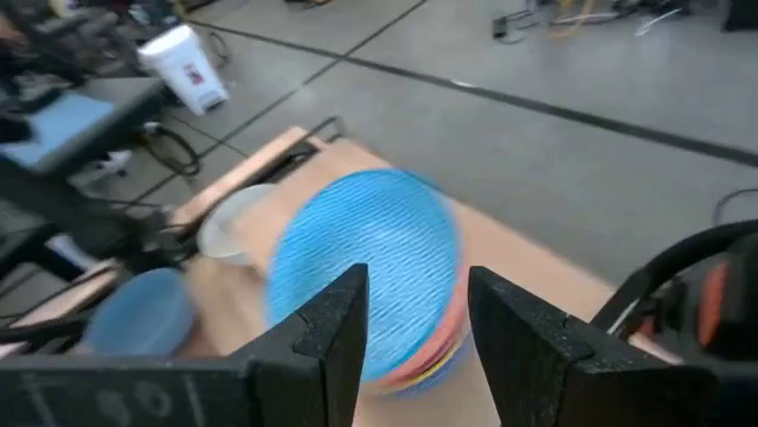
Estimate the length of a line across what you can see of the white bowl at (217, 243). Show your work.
Real size ~ 13.0 cm
Edges: (219, 259), (243, 188)
Apparent size = sqrt((243 - 219)**2 + (259 - 188)**2) = 75 px
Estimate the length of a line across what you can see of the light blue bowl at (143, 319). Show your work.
Real size ~ 15.3 cm
Edges: (96, 311), (196, 311)
Apparent size = 196 - 96 = 100 px
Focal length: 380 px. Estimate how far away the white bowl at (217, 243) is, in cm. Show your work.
Distance = focal length * real size / apparent size = 380 * 13.0 / 75 = 65.9 cm
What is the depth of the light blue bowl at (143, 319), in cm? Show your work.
Distance = focal length * real size / apparent size = 380 * 15.3 / 100 = 58.1 cm
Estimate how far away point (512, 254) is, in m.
0.332
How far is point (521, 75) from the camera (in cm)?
242.2
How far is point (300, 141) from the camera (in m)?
0.841
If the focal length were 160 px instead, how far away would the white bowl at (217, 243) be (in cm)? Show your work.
Distance = focal length * real size / apparent size = 160 * 13.0 / 75 = 27.7 cm
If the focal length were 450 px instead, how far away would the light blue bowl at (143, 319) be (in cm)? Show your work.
Distance = focal length * real size / apparent size = 450 * 15.3 / 100 = 68.8 cm
